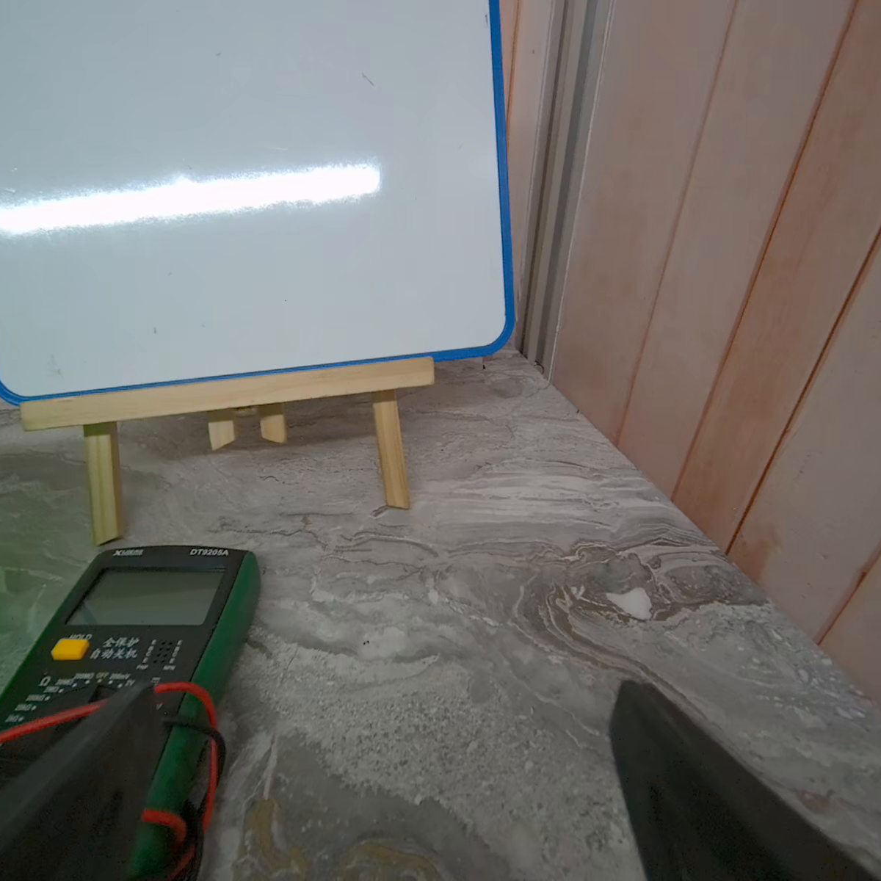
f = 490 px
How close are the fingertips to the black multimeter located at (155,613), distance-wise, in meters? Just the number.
0.174
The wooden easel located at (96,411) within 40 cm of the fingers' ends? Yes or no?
yes
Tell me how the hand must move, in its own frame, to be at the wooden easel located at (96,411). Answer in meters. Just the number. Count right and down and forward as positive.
(-0.162, 0.023, 0.183)
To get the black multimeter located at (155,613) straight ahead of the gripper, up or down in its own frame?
down
